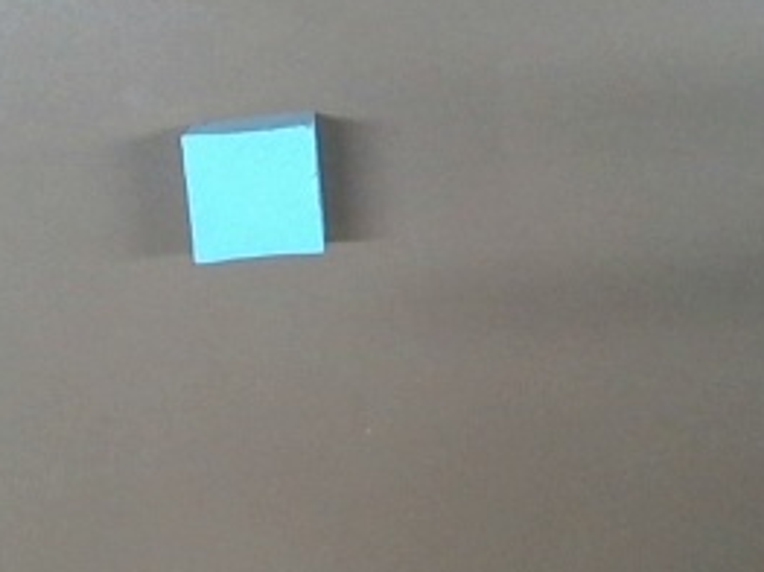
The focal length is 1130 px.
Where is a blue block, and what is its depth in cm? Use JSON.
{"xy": [252, 170], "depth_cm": 51.0}
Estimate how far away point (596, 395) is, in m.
0.593
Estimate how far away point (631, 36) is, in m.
0.554
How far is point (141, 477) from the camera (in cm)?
60.7
